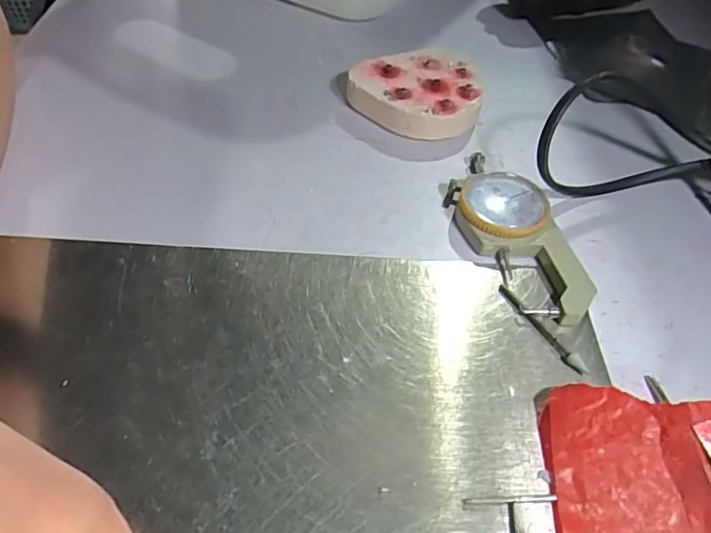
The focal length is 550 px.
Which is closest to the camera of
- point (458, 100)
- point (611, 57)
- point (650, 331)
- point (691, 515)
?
point (691, 515)

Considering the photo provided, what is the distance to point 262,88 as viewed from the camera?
0.947 feet

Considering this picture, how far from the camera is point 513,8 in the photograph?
36.6cm

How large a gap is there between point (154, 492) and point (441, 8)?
1.090ft

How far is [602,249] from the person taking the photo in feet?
0.771

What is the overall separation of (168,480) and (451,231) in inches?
5.70

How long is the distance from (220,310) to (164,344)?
0.023 meters

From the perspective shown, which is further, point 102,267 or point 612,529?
point 102,267

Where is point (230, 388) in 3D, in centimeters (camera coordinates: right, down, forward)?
(-4.1, 4.0, 18.0)

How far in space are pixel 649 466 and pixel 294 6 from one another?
322 mm

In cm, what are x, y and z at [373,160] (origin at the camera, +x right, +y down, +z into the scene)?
(0.9, -5.1, 26.5)

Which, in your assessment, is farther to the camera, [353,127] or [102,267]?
[353,127]

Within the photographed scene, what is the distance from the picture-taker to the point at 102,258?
0.702 ft

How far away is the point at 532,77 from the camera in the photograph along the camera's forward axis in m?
0.317

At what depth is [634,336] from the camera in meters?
0.209

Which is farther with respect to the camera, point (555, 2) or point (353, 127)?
point (555, 2)

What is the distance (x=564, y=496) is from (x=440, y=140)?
17.0 centimetres

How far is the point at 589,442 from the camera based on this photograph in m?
0.169

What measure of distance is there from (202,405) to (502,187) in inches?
5.88

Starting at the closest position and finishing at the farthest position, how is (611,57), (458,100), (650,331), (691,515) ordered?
(691,515), (650,331), (458,100), (611,57)

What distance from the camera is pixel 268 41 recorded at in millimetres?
320

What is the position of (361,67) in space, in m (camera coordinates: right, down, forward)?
(0.003, -0.101, 0.279)

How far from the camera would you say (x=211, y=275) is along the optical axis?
210mm
